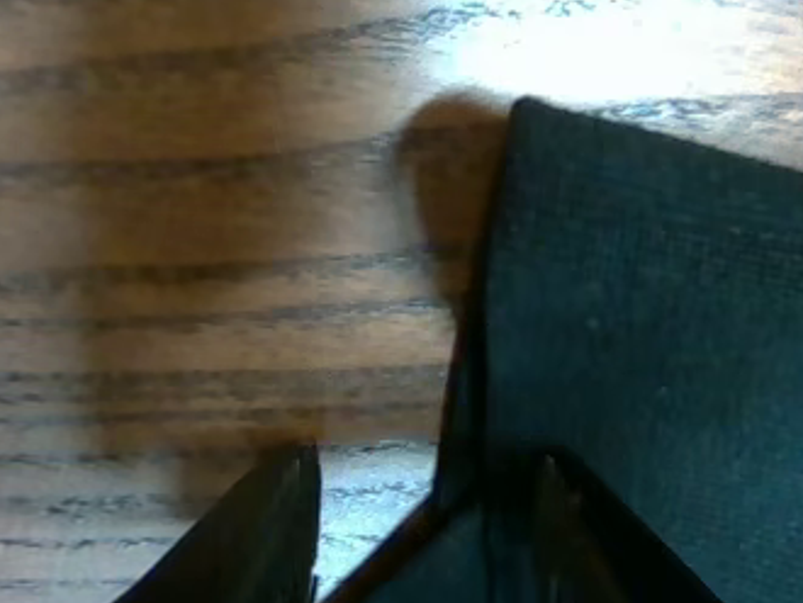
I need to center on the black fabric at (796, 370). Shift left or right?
Right.
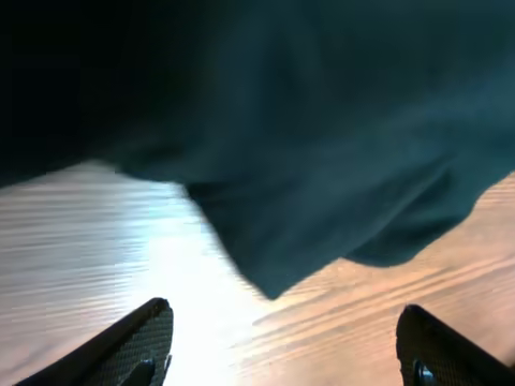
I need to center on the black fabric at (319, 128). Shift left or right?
Right.
